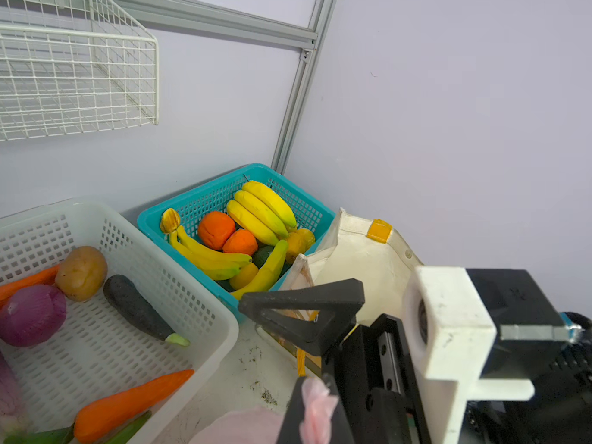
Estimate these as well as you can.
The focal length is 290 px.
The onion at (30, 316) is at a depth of 39.3 cm.
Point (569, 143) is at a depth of 44.2 cm.
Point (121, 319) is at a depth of 47.9 cm.
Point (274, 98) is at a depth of 70.3 cm.
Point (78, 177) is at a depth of 48.8 cm.
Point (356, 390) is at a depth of 16.7 cm.
